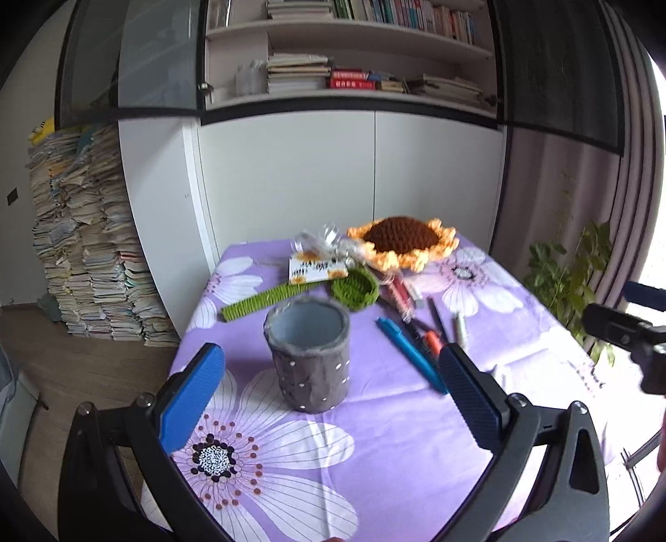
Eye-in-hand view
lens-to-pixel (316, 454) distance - 191 mm
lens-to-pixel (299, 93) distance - 601 mm
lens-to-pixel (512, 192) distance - 815 mm
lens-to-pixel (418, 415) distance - 222 mm
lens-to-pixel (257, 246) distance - 567 mm
